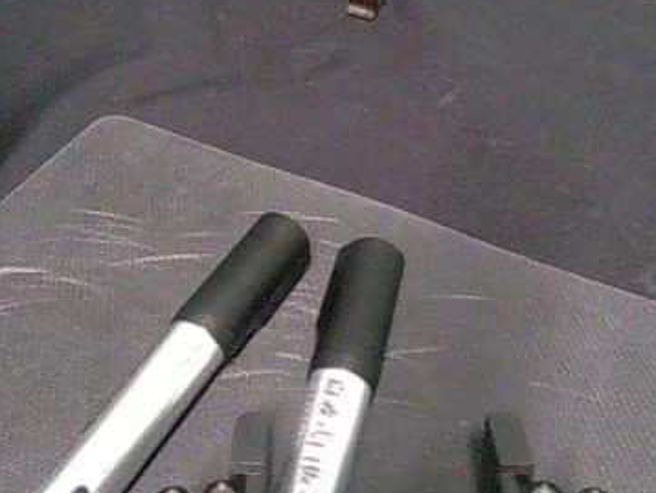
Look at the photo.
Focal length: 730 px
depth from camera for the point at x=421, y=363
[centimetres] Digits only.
21.1

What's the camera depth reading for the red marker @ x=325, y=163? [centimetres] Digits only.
Not in frame.

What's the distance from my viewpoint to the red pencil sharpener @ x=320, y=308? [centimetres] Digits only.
Red pencil sharpener not visible.

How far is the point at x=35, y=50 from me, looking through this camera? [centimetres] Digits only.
30.0

